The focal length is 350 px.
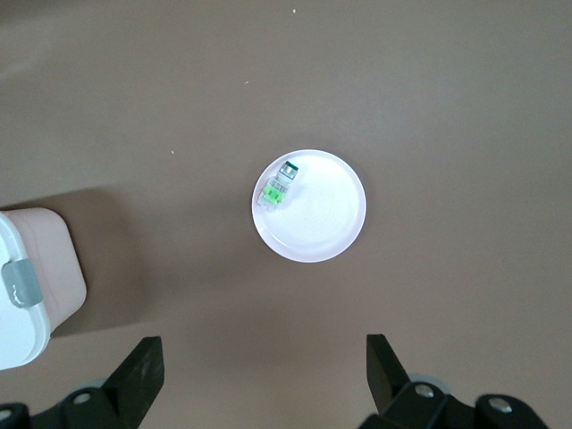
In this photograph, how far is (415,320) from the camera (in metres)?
0.601

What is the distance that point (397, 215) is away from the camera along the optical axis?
0.572 meters

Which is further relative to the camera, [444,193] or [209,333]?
[209,333]

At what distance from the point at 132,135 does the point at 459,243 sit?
57.5cm

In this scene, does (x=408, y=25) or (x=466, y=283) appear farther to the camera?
(x=466, y=283)

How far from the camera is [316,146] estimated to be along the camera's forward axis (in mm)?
560

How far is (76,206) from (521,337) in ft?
2.657

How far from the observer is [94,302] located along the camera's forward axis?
2.077 ft

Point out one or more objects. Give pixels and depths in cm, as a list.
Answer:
- pink plate [323,224]: 57.9 cm
- box [31,285]: 46.8 cm

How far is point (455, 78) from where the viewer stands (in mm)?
529

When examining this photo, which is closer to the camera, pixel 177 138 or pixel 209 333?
pixel 177 138

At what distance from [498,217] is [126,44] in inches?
26.16

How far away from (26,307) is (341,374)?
0.509 meters

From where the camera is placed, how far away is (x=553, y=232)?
22.05 inches

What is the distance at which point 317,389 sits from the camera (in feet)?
2.086

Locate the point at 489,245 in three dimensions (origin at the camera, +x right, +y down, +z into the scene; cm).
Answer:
(33.4, 4.9, 57.0)

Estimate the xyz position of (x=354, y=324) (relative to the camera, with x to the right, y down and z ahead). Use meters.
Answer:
(0.117, 0.192, 0.609)

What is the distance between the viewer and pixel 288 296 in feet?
1.994
